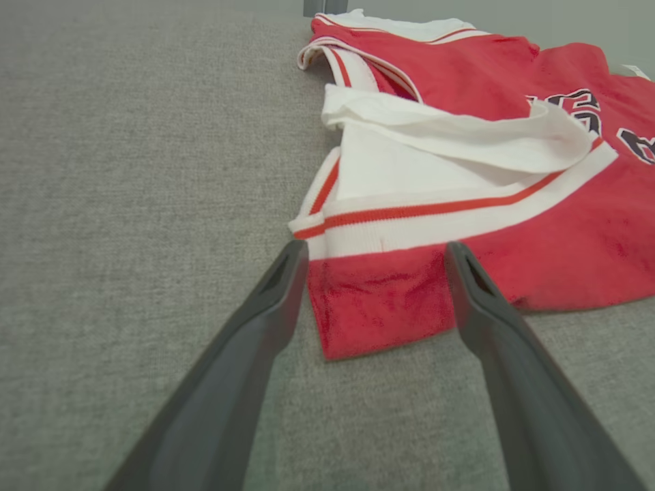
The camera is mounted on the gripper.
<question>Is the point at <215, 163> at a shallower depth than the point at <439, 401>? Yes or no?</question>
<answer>no</answer>
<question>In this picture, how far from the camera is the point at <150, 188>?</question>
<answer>132 mm from the camera.</answer>
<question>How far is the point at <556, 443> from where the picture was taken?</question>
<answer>The depth is 51 mm.</answer>
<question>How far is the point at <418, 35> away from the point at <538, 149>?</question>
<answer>Around 152 mm.</answer>
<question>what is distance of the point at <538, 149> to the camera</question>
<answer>Depth: 139 mm.</answer>
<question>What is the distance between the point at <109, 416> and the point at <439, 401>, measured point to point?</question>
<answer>I get 90 mm.</answer>
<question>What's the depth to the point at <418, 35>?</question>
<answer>It's roughly 235 mm from the lens.</answer>
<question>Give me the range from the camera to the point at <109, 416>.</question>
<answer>91 mm from the camera.</answer>
